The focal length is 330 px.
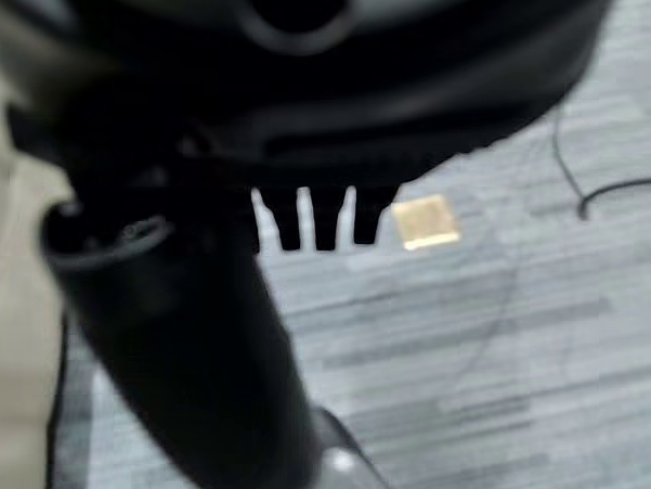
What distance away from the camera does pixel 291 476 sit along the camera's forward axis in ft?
0.309

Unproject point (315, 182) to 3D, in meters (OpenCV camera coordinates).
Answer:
(-0.002, -0.013, 0.070)

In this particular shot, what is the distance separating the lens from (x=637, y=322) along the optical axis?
64.9cm

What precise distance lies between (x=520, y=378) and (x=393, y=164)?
2.329 feet

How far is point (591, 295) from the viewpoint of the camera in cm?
67.8

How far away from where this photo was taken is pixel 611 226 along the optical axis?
29.27 inches

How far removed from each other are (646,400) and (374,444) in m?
0.499

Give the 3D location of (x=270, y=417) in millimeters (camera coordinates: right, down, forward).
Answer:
(-14, 45, 83)

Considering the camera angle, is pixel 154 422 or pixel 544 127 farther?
pixel 544 127

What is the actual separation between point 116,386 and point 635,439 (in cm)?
81.7

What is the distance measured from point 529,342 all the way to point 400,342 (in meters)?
0.256

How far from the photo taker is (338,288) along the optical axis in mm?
689

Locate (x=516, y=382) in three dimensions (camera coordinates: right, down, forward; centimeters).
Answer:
(35.9, 25.9, 61.6)

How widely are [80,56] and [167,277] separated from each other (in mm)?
35

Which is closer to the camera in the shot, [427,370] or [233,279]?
[233,279]

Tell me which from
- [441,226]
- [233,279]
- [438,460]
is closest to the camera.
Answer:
[233,279]

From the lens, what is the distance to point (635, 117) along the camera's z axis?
0.862m

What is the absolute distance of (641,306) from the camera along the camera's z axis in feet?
2.175

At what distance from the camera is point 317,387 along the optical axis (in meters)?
0.605

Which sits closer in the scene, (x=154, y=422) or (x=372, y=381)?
(x=154, y=422)

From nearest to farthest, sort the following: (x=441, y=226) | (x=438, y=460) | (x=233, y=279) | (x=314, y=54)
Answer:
(x=314, y=54)
(x=233, y=279)
(x=438, y=460)
(x=441, y=226)

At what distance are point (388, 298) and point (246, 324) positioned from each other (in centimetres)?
62.3

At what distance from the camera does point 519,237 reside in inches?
28.94
